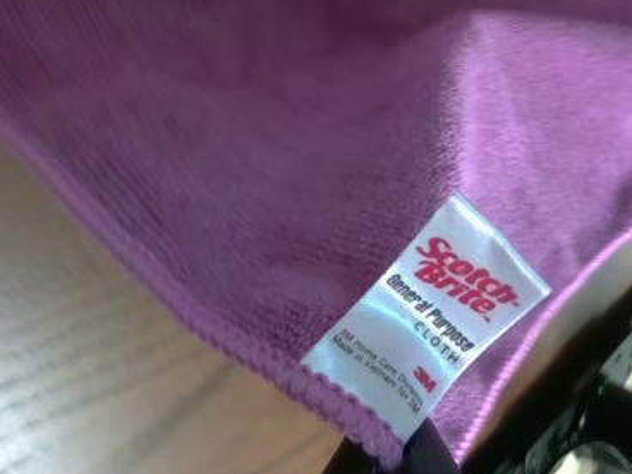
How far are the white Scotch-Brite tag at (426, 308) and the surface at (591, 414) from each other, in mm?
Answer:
430 millimeters
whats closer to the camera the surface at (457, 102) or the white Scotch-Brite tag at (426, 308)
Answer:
Pretty sure it's the white Scotch-Brite tag at (426, 308).
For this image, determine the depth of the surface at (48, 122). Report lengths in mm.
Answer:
It's roughly 149 millimeters from the lens.
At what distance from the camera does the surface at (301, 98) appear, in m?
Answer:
The depth is 0.182 meters.
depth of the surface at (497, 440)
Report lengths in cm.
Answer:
Somewhere near 40.8 centimeters.
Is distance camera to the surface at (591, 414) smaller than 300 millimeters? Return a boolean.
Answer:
false
